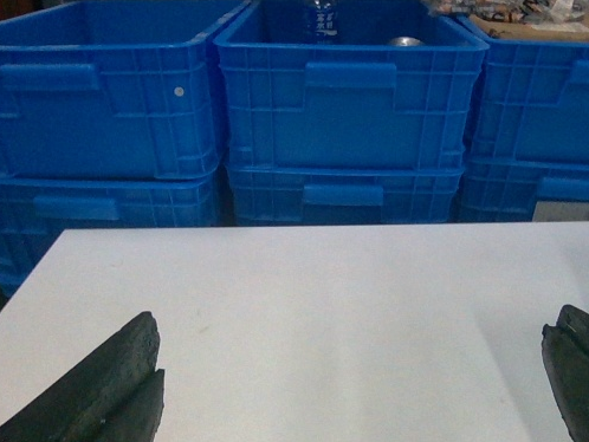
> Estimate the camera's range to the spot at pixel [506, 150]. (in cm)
About 63.0 cm.
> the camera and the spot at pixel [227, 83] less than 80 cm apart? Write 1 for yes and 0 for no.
1
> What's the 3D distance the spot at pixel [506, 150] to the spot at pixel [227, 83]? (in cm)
Around 37.6 cm, point to point.
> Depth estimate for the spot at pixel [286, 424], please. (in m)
About 0.360 m from the camera.
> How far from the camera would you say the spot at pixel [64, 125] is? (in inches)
Its depth is about 21.8 in.
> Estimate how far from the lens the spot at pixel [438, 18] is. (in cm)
Roughly 72.7 cm.
